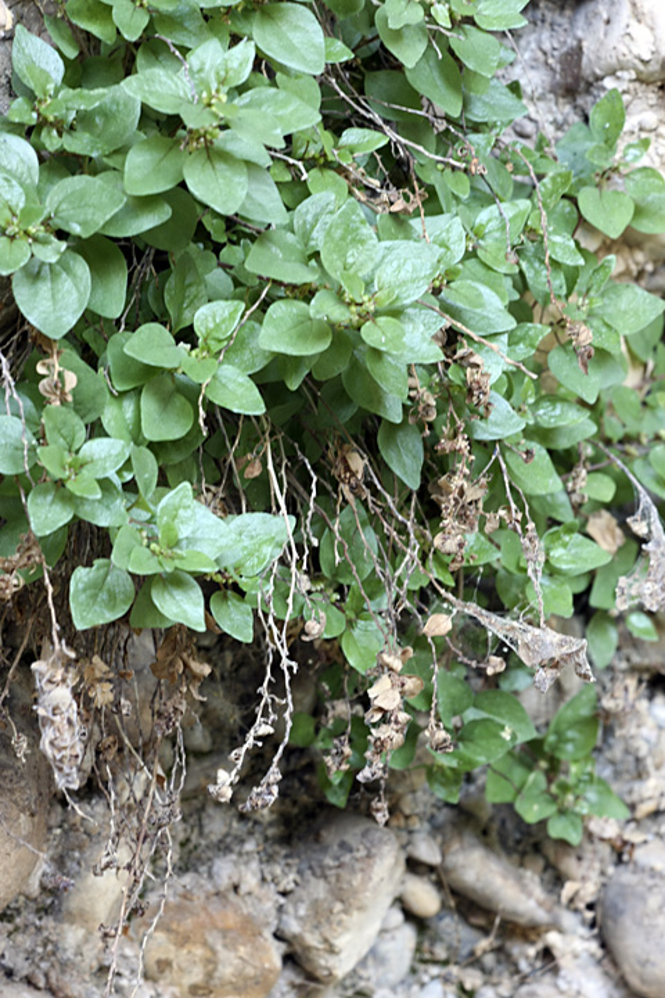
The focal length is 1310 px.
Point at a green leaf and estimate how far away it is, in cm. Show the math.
Position in the image: (53, 293)
Endpoints: (36, 326), (74, 252)
Span in pixels = sqrt((74 - 36)^2 + (326 - 252)^2) = 83 px
Physical span: about 3.4 cm
Depth = focal length * physical span / span in pixels = 1310 * 3.4 / 83 = 53.7 cm
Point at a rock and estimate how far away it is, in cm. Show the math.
Position in the image: (341, 894)
Endpoints: (313, 975), (367, 819)
Span in pixels = sqrt((367 - 313)^2 + (975 - 819)^2) = 165 px
Physical span: about 9.1 cm
Depth = focal length * physical span / span in pixels = 1310 * 9.1 / 165 = 72.2 cm
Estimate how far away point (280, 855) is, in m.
0.74
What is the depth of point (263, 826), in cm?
74.0
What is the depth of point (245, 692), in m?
0.72
